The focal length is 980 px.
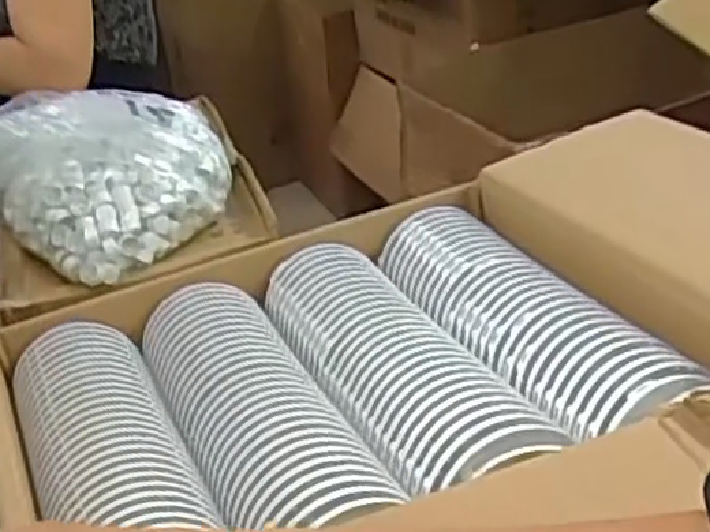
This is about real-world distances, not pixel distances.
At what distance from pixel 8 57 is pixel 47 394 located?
71.9 centimetres

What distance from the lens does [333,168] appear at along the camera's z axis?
262.1cm

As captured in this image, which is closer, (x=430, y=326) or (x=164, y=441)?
(x=164, y=441)

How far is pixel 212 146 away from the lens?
1086 millimetres

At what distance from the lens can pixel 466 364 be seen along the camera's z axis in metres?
0.728

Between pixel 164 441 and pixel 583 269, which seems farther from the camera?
pixel 583 269

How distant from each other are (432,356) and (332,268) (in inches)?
6.14

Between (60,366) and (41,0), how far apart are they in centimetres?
68.0

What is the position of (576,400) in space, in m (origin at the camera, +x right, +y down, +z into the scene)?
(0.149, 0.091, 0.664)

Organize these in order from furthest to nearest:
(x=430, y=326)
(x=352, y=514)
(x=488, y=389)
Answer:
(x=430, y=326) → (x=488, y=389) → (x=352, y=514)

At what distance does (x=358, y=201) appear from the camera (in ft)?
8.891

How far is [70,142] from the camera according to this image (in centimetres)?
103.3

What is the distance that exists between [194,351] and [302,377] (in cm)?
10.6

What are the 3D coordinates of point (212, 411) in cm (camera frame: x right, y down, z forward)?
(-10.6, 10.8, 72.1)

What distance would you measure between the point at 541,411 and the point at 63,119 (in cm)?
62.6

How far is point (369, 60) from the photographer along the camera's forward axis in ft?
7.355

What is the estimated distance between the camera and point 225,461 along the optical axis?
670 millimetres

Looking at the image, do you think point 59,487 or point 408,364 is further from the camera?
point 408,364

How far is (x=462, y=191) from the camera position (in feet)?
3.064

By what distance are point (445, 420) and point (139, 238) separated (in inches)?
17.50

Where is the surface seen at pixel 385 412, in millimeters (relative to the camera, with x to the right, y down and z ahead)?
(21, 103, 685)

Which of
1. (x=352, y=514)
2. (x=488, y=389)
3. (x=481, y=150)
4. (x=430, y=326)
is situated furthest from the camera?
(x=481, y=150)

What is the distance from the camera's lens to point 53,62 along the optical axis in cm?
128.1
